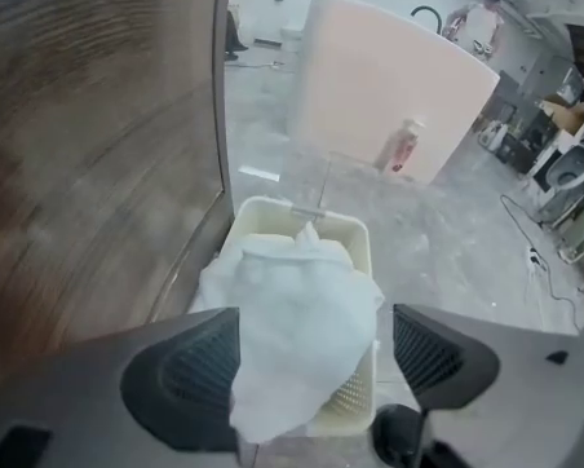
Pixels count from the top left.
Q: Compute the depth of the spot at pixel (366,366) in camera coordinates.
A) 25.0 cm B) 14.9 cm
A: A) 25.0 cm
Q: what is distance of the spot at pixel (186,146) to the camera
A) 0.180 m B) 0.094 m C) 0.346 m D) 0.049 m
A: A) 0.180 m
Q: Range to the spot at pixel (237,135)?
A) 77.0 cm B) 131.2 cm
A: A) 77.0 cm
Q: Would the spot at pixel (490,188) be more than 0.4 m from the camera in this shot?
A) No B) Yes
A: B) Yes
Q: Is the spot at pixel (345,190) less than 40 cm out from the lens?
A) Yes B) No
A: B) No
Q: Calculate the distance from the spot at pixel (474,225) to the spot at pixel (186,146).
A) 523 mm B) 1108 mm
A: B) 1108 mm
